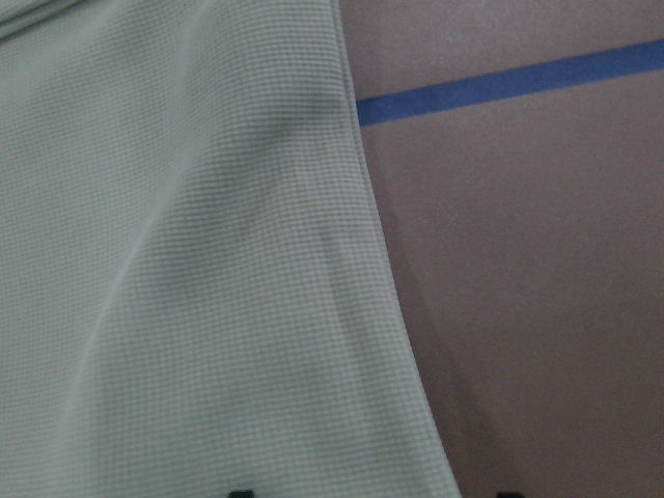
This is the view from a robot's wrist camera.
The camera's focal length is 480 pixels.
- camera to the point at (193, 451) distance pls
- 6.1 inches
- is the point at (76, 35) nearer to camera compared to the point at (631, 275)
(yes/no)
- no
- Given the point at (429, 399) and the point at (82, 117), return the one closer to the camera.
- the point at (429, 399)
